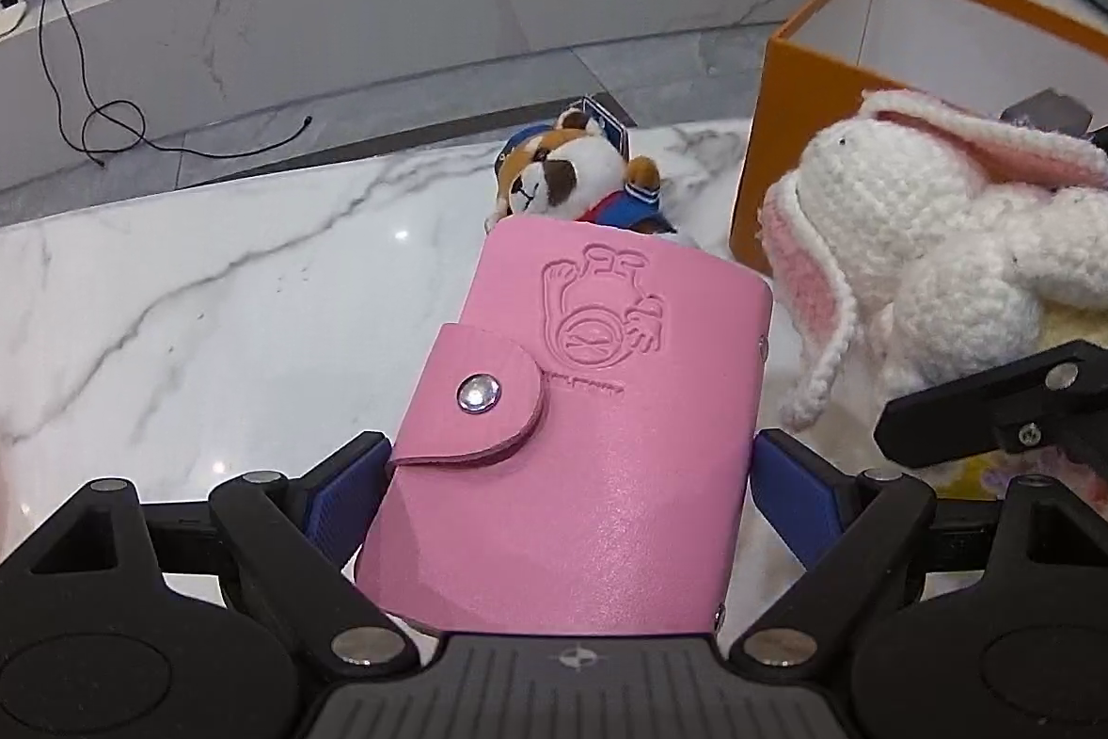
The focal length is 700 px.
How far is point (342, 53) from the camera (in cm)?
121.5
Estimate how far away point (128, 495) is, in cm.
8.7
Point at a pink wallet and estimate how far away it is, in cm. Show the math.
Pixel: (566, 445)
Edge pixels: (409, 408), (745, 474)
Size in the image = sqrt((745 - 409)^2 + (474 - 408)^2) = 342 px
True size: about 7.3 cm
Distance = focal length * true size / size in the image = 700 * 7.3 / 342 = 14.9 cm
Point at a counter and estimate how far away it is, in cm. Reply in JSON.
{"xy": [152, 285], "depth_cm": 32.5}
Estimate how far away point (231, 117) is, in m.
1.200
